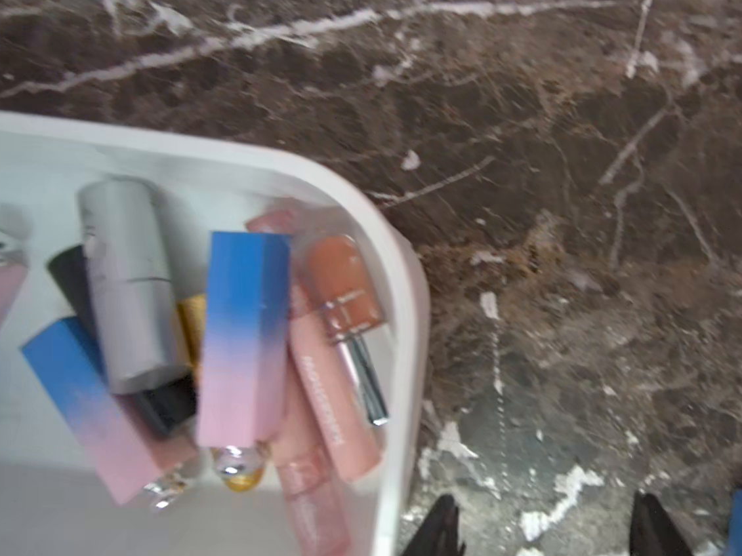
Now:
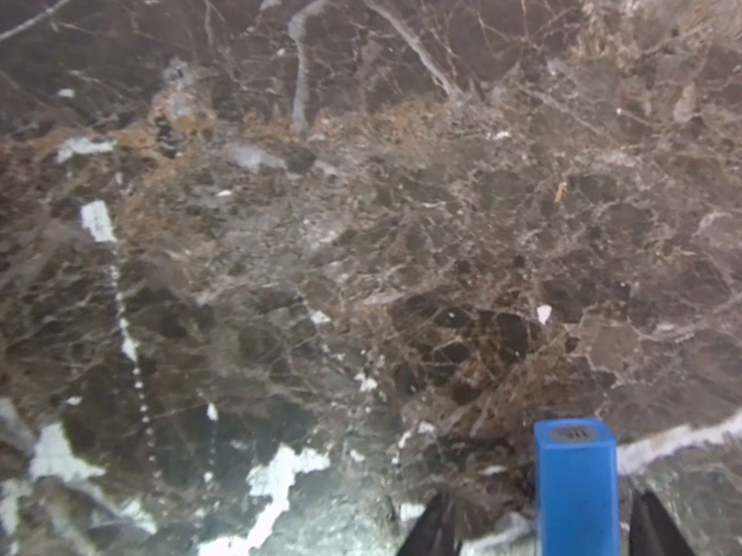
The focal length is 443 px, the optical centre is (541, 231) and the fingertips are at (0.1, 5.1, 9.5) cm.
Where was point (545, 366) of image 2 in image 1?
out of view
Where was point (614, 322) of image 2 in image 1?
out of view
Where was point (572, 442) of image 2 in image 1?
out of view
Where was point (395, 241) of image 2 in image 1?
[661, 351]
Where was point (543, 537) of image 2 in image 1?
out of view
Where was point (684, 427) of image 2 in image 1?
out of view
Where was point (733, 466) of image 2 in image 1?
out of view
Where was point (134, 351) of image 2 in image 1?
[500, 388]
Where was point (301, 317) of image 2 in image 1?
[598, 388]
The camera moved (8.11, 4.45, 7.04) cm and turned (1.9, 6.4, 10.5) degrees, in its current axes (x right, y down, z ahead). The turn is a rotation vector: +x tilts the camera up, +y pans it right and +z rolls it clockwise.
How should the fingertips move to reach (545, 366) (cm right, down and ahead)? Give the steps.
Same point in image 1: out of view, so can't triangulate
Depth by eye ≈ 12.8 cm
Right of the camera ≈ 0.1 cm
Down from the camera ≈ 3.6 cm
Offset = (right, down, depth) - fingertips = (0.1, 3.6, 12.8) - (0.1, 5.1, 9.5) = (0.0, -1.5, 3.3) cm
Between the fingers? no
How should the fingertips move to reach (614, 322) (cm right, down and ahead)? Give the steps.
Same point in image 1: out of view, so can't triangulate
Depth by eye ≈ 13.1 cm
Right of the camera ≈ 2.1 cm
Down from the camera ≈ 2.5 cm
Offset = (right, down, depth) - fingertips = (2.1, 2.5, 13.1) - (0.1, 5.1, 9.5) = (2.0, -2.6, 3.6) cm
Between the fingers? no
